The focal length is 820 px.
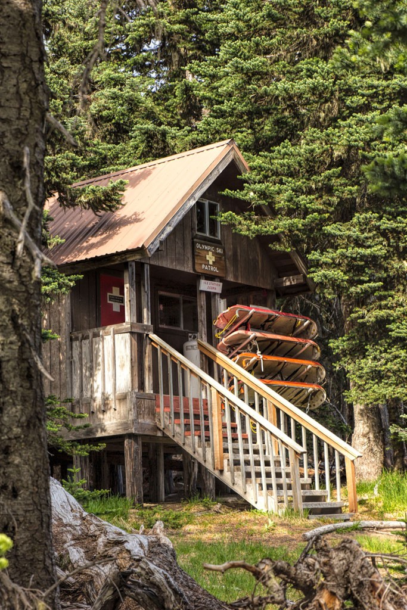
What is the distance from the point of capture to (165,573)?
16.3 ft

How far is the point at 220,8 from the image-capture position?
21.8 meters

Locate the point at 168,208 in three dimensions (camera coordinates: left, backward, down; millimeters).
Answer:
(570, -13547, -1598)

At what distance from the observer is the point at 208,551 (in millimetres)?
8969

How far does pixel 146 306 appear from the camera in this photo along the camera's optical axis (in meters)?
13.4

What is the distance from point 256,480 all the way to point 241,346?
2.78 metres

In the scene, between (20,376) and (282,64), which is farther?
(282,64)

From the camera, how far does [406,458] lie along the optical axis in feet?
62.1

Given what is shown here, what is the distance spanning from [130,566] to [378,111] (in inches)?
487

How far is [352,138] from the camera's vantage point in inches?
614

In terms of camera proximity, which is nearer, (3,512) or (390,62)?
(3,512)

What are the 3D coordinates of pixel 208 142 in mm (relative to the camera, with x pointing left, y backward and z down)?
(-114, -19562, -3870)

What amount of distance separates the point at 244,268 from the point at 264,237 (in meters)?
0.93

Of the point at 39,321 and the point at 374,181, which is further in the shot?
the point at 374,181

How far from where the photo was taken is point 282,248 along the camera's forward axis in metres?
16.1

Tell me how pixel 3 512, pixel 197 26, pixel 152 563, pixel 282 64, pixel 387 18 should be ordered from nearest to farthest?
pixel 3 512 → pixel 152 563 → pixel 387 18 → pixel 282 64 → pixel 197 26

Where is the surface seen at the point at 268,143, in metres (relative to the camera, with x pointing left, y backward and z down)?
(-1.48, -18.72, -3.68)

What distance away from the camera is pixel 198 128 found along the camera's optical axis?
1927 centimetres

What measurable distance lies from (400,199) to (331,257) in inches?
64.7

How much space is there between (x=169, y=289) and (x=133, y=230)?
334cm

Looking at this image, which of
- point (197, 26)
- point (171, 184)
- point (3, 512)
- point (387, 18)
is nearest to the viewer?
point (3, 512)

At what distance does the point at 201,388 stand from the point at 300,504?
2429 mm

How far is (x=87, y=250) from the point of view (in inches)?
540
